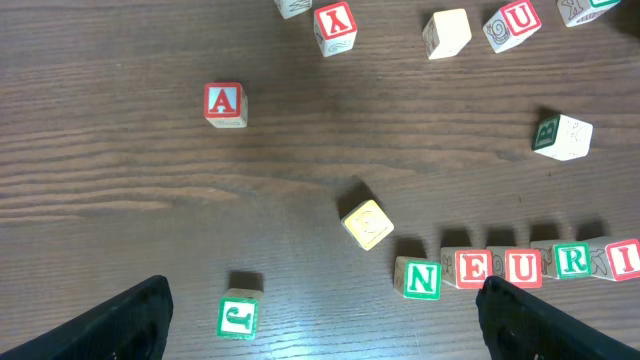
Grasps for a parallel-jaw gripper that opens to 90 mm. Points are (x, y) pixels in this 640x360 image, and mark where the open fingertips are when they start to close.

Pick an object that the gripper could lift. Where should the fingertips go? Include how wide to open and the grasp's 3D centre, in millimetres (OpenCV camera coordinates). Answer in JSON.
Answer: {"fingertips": [[552, 183], [574, 108]], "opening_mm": 77, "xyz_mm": [225, -33, 300]}

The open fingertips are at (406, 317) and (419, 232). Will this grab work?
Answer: Yes

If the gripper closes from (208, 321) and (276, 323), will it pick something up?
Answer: Yes

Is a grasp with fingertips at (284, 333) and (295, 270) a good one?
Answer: No

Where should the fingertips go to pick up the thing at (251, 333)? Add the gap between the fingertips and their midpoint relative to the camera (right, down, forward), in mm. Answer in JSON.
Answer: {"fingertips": [[212, 308], [274, 311]], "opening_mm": 52, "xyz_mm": [-66, 108, 270]}

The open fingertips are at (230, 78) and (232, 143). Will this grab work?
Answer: Yes

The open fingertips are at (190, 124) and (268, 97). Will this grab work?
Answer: Yes

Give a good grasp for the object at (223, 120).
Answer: [[200, 110], [259, 110]]

